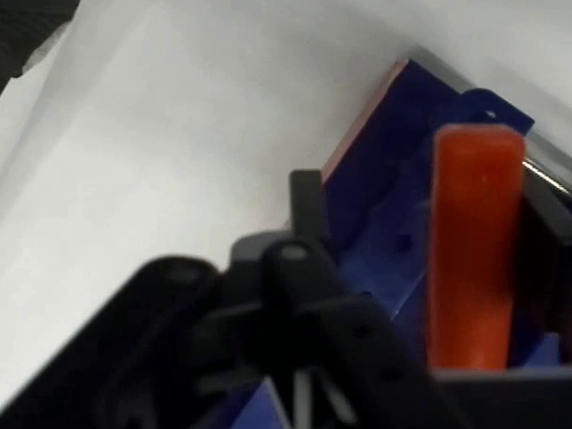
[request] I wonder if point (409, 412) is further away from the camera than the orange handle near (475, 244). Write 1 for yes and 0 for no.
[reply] 0
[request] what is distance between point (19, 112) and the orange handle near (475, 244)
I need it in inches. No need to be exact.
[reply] 7 inches.
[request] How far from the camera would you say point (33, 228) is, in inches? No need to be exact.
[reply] 10 inches.
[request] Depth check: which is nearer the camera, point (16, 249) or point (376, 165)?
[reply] Point (376, 165).
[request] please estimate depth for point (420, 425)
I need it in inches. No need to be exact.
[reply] 3 inches.
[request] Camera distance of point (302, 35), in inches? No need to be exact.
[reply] 9 inches.
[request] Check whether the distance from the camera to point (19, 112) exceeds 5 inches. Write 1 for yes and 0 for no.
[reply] 1
